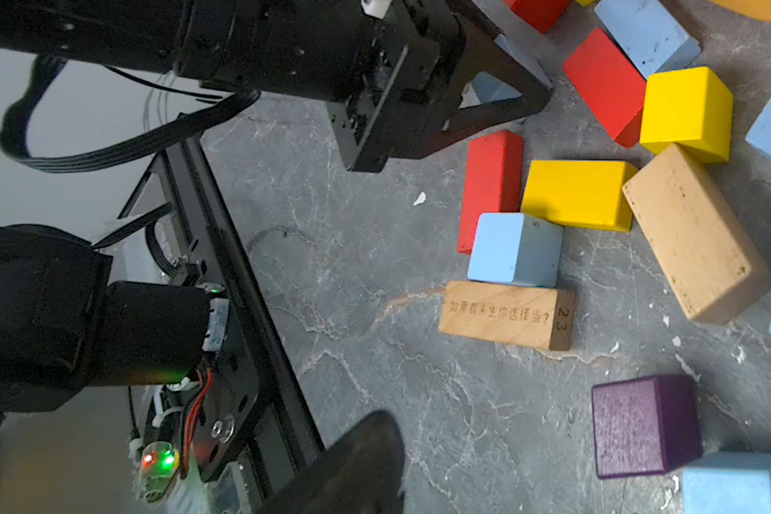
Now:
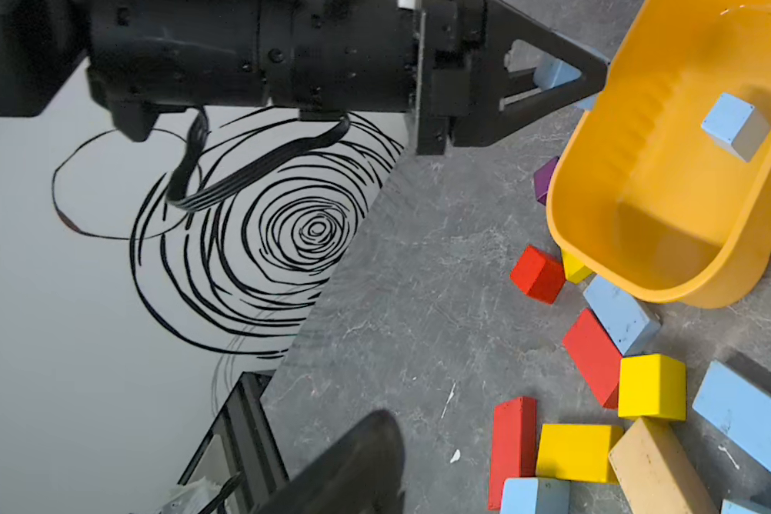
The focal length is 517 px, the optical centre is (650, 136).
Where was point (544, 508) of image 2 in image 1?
[529, 250]
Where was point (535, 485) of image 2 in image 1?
[520, 221]
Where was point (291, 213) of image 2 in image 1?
out of view
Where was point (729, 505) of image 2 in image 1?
out of view
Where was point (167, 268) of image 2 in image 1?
out of view
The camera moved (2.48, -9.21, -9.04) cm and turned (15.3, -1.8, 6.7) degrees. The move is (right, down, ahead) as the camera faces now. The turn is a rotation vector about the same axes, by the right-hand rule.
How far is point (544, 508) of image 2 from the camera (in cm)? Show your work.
Same point in image 1: (529, 250)
Lens distortion: small, but non-square pixels can throw off triangulation
Estimated depth ≈ 30.9 cm
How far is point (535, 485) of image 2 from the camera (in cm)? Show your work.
Same point in image 1: (520, 221)
Lens distortion: small, but non-square pixels can throw off triangulation
Estimated depth ≈ 31.0 cm
